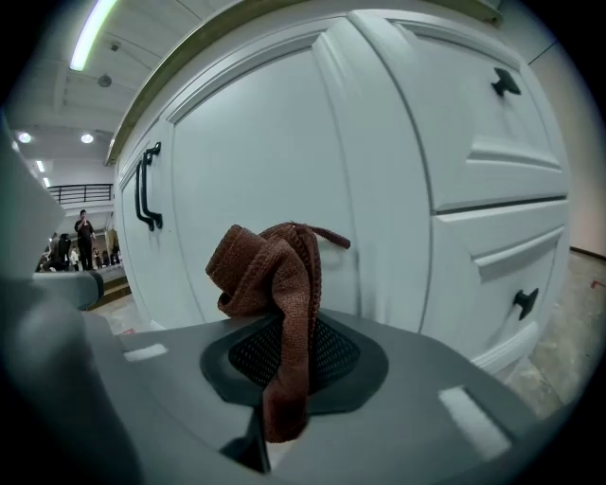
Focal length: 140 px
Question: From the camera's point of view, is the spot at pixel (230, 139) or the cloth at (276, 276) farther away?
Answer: The spot at pixel (230, 139).

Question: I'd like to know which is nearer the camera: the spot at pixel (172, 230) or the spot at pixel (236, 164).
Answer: The spot at pixel (236, 164).

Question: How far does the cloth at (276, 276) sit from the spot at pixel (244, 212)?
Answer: 2.3 in.

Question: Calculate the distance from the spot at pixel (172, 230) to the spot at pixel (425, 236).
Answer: 9.6 in.

